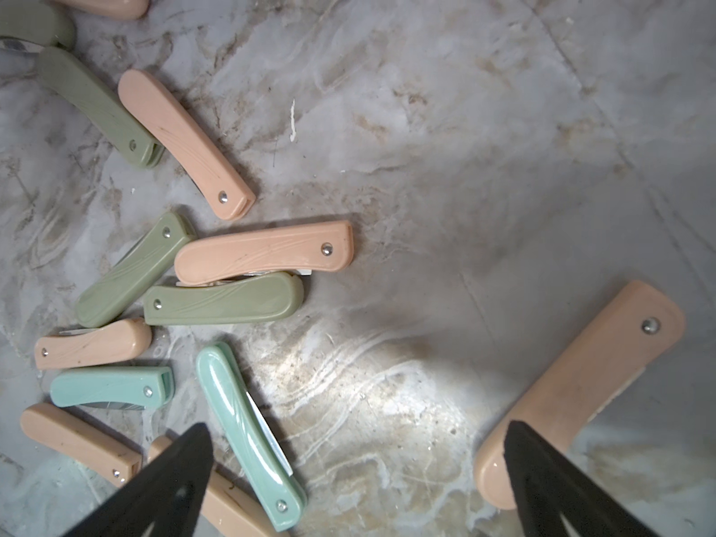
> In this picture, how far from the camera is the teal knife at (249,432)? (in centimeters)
15.6 cm
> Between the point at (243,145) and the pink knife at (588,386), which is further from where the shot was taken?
The point at (243,145)
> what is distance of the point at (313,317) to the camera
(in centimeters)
15.1 cm
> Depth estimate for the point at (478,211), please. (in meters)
0.126 m
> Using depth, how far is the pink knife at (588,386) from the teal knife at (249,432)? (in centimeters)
15.3 cm
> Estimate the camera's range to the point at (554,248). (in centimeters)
11.9 cm
